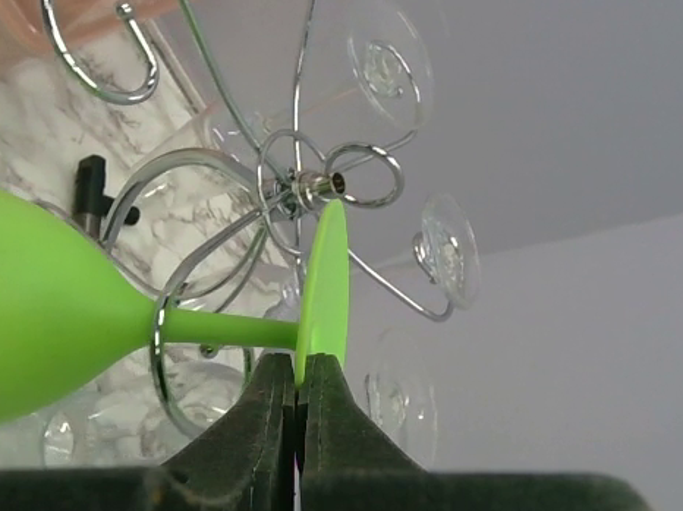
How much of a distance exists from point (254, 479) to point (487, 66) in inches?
21.79

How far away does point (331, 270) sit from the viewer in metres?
0.16

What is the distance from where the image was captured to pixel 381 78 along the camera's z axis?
0.33 m

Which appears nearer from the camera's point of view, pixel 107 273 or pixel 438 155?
pixel 107 273

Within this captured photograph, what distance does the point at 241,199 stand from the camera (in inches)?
28.21

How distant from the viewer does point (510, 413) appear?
18.99 inches

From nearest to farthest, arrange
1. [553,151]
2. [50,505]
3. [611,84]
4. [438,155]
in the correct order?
[50,505] < [611,84] < [553,151] < [438,155]

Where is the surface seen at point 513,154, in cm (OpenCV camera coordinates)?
(17.7, -10.3, 60.4)

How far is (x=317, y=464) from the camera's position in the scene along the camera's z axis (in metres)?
0.08

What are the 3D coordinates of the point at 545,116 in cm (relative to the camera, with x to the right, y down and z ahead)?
(19.8, -13.4, 57.0)

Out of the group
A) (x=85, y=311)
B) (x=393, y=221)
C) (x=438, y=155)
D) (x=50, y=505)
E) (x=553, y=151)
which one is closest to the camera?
(x=50, y=505)

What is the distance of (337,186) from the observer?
0.818ft

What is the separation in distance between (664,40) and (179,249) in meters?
0.49

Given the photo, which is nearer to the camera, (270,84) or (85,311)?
(85,311)

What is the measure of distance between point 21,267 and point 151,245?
45.1 centimetres

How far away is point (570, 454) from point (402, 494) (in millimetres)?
447

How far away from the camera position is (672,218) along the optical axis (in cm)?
58.3

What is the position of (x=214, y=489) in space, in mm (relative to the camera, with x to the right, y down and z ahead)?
(-15, 28, 66)

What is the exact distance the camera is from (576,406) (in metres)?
0.46

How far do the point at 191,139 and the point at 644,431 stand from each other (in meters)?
0.53

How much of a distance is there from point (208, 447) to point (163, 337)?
0.08 meters

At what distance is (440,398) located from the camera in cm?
53.4

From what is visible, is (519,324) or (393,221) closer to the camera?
(519,324)
